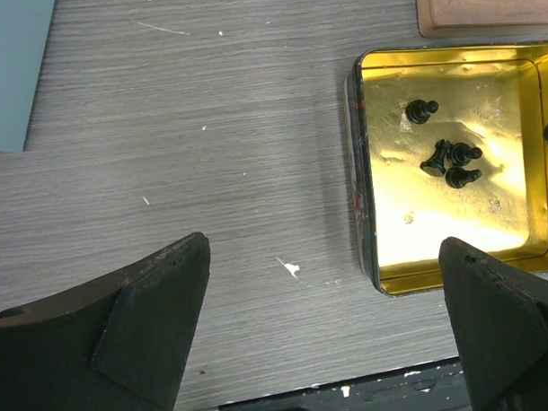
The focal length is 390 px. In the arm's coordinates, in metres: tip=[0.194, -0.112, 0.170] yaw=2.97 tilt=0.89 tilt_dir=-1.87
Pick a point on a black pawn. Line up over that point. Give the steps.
Black pawn: at (460, 177)
Going straight down, the gripper lands at: (294, 222)
Offset right in the image ≈ 0.131 m
Offset up in the image ≈ 0.036 m
Image right, in the arm's axes = (cos(yaw), sin(yaw)) = (cos(2.97), sin(2.97)) = (-0.985, 0.171)
Image up, in the arm's axes = (-sin(yaw), cos(yaw)) = (-0.171, -0.985)
Move = offset right × image right + offset up × image up = 0.131 × (-0.985, 0.171) + 0.036 × (-0.171, -0.985) = (-0.135, -0.013) m
New position = tip + move = (0.194, -0.112) + (-0.135, -0.013) = (0.059, -0.125) m
Length of the move = √((-0.135)² + (-0.013)²) = 0.136 m
Already lined up (within 0.02 m)? 0.136 ≥ 0.02, so no
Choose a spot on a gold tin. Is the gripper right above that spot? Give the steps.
Gold tin: at (505, 88)
Going straight down, the gripper lands at: (294, 222)
Offset right in the image ≈ 0.176 m
Offset up in the image ≈ 0.112 m
Image right, in the arm's axes = (cos(yaw), sin(yaw)) = (cos(2.97), sin(2.97)) = (-0.985, 0.171)
Image up, in the arm's axes = (-sin(yaw), cos(yaw)) = (-0.171, -0.985)
Move = offset right × image right + offset up × image up = 0.176 × (-0.985, 0.171) + 0.112 × (-0.171, -0.985) = (-0.193, -0.080) m
New position = tip + move = (0.194, -0.112) + (-0.193, -0.080) = (0.001, -0.192) m
Length of the move = √((-0.193)² + (-0.080)²) = 0.209 m
Lined up (within 0.02 m)? 0.209 ≥ 0.02, so no
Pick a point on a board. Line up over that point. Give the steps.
Board: at (465, 7)
Going straight down, the gripper lands at: (294, 222)
Offset right in the image ≈ 0.127 m
Offset up in the image ≈ 0.163 m
Image right, in the arm's axes = (cos(yaw), sin(yaw)) = (cos(2.97), sin(2.97)) = (-0.985, 0.171)
Image up, in the arm's axes = (-sin(yaw), cos(yaw)) = (-0.171, -0.985)
Move = offset right × image right + offset up × image up = 0.127 × (-0.985, 0.171) + 0.163 × (-0.171, -0.985) = (-0.153, -0.139) m
New position = tip + move = (0.194, -0.112) + (-0.153, -0.139) = (0.041, -0.251) m
Length of the move = √((-0.153)² + (-0.139)²) = 0.207 m
Already lined up (within 0.02 m)? 0.207 ≥ 0.02, so no
